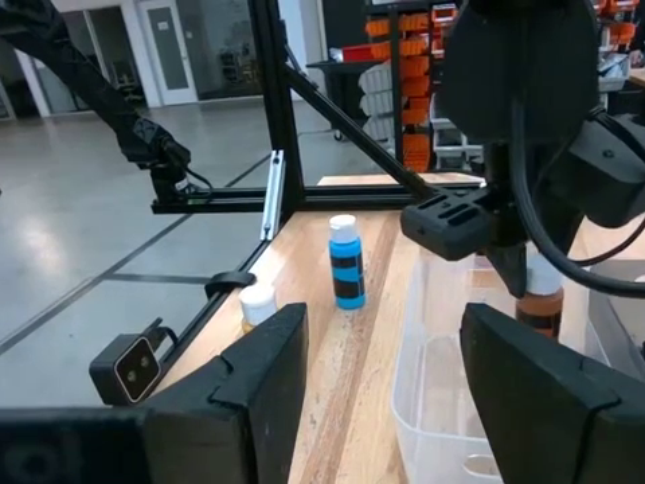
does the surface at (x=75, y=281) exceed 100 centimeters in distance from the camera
Yes.
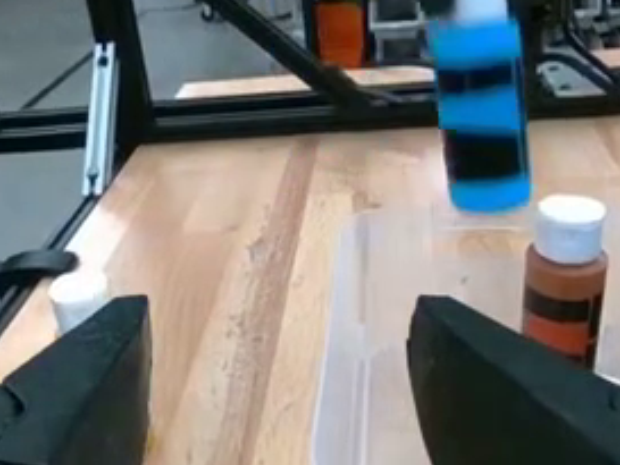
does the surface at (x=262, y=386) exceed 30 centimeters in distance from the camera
Yes.
